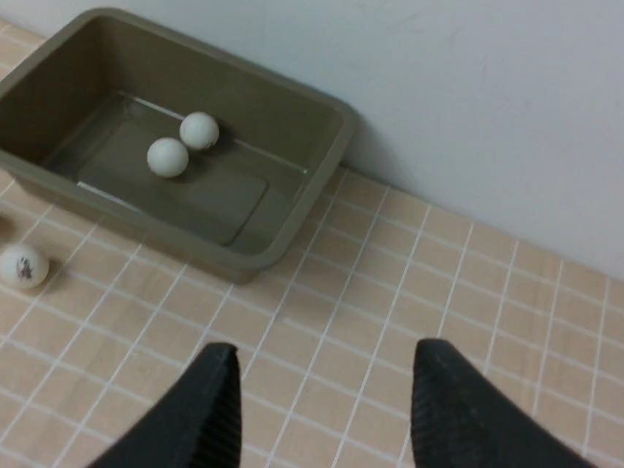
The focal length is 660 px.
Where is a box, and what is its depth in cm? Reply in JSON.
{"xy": [255, 260], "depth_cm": 52.3}
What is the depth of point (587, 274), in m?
0.675
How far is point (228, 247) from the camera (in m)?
0.634
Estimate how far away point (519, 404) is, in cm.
57.9
